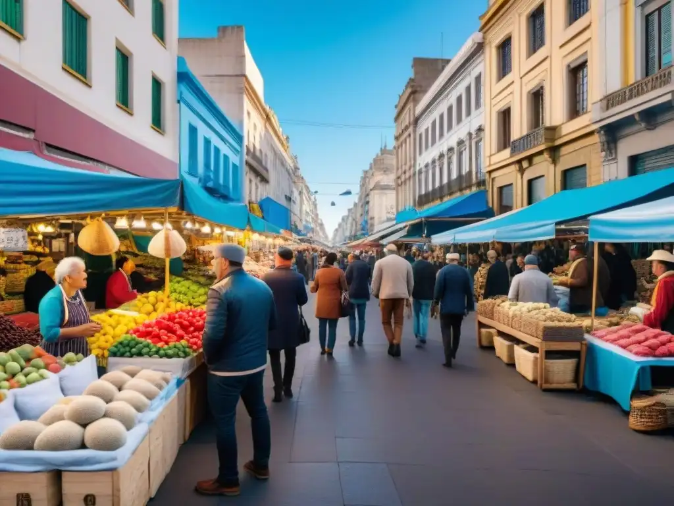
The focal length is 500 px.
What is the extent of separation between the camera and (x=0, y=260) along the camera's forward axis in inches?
321

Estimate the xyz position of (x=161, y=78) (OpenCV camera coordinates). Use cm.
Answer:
(-540, -538, 1550)

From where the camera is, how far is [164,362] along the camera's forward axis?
4.78 metres

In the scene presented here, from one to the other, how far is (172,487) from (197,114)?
685 inches

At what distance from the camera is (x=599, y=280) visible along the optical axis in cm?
873

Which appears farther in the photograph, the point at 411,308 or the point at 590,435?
the point at 411,308

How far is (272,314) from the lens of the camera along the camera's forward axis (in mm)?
4215

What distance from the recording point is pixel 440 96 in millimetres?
32625

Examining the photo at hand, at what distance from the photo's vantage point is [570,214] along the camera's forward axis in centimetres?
844

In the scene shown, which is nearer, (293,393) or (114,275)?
(293,393)

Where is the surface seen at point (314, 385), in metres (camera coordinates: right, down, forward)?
(-0.31, 1.83, 6.98)

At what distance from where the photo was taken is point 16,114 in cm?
805

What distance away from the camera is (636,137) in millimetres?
13594

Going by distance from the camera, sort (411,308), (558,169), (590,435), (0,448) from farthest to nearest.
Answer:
(558,169) → (411,308) → (590,435) → (0,448)

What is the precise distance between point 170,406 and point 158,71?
535 inches

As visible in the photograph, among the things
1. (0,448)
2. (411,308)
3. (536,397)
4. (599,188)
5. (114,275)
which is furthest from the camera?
(411,308)

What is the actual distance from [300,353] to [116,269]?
3473mm

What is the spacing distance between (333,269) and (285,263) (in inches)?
91.2

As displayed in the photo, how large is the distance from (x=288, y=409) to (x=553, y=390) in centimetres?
354

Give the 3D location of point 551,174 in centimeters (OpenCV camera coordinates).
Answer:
(784, -288, 1842)

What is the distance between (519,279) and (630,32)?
954cm

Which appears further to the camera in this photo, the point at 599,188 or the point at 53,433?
the point at 599,188

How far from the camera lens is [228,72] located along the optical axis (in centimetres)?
2855
